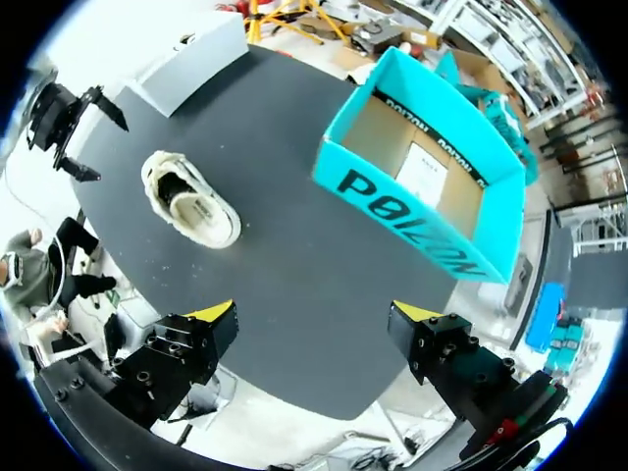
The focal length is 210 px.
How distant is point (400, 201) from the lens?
10.22 inches

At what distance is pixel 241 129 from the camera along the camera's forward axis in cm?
37.2

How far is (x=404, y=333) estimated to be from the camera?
0.280 ft

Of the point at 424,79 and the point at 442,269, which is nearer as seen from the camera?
the point at 424,79

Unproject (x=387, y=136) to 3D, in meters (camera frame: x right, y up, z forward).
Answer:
(0.156, 0.210, 0.400)

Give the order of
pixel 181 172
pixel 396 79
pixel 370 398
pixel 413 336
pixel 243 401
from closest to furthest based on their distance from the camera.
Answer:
pixel 413 336 < pixel 181 172 < pixel 396 79 < pixel 370 398 < pixel 243 401

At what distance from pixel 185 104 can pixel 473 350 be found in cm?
60.7

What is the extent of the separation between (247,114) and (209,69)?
19.5 centimetres

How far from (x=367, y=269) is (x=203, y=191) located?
0.317 metres

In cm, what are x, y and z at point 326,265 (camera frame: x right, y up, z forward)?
(1.9, -5.8, 36.8)

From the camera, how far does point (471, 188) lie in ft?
1.363

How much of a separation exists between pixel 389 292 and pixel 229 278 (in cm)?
30.4

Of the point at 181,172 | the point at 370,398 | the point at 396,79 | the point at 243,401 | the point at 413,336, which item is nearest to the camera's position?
the point at 413,336

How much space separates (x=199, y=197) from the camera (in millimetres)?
300

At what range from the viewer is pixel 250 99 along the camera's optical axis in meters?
0.379

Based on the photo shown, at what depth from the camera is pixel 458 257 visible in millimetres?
294

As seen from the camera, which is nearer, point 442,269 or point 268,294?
point 268,294

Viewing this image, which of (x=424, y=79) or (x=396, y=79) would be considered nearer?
(x=424, y=79)

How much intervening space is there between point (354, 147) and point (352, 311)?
1.052 ft

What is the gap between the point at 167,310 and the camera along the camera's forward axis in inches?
12.78

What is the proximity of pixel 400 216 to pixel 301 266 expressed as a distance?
0.188 m

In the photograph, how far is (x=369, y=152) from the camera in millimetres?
392

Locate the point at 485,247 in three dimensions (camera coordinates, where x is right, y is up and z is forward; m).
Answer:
(0.375, -0.033, 0.344)
